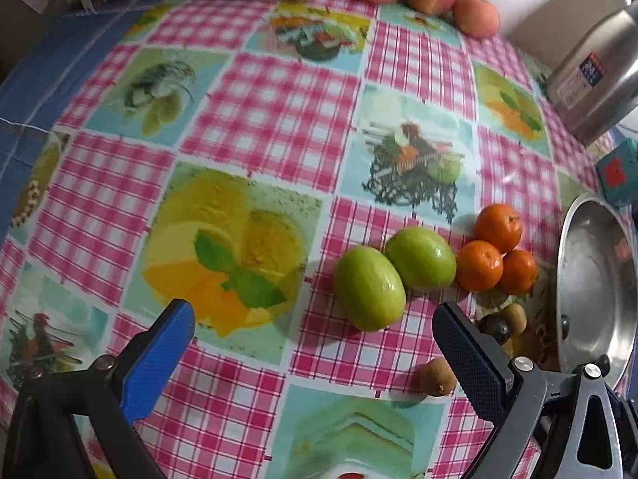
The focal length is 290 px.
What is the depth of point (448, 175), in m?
0.221
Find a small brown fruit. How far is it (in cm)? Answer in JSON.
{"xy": [437, 376], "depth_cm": 14.9}
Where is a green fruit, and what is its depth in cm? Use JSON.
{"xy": [367, 285], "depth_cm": 15.1}
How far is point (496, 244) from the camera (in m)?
0.181
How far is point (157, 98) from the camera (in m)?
0.219
